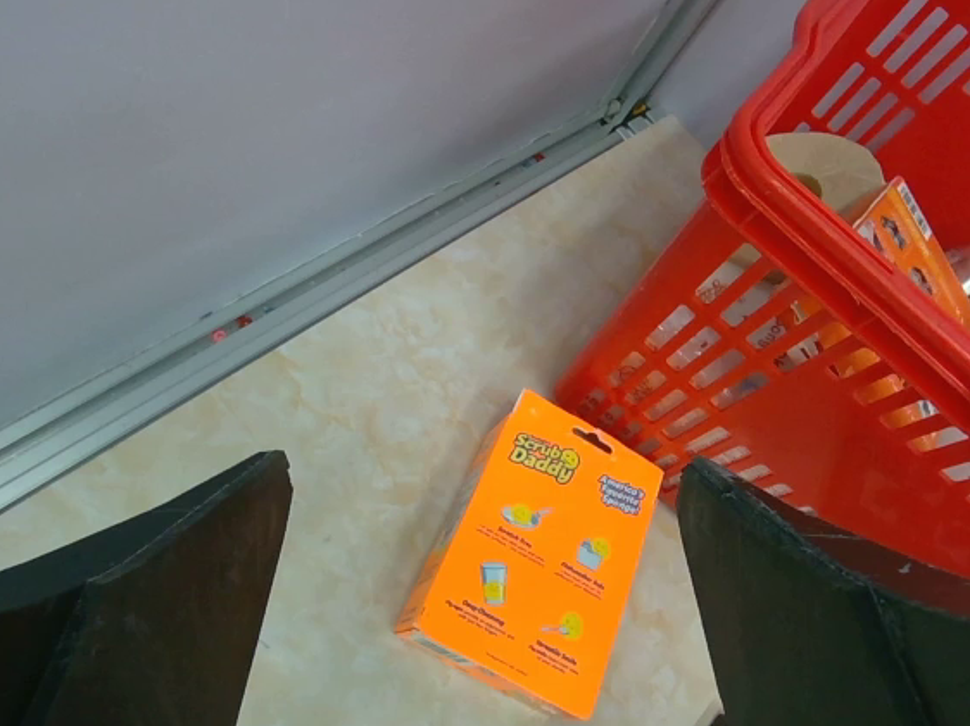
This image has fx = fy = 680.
Measured only along the gripper's pointing direction, how far away from the fingertips is the orange box near (522, 588)?
[1] 0.06m
[2] 0.11m
=> 1
Is the orange box near (522, 588) left or right of the robot hand?
[1] left
[2] right
=> 2
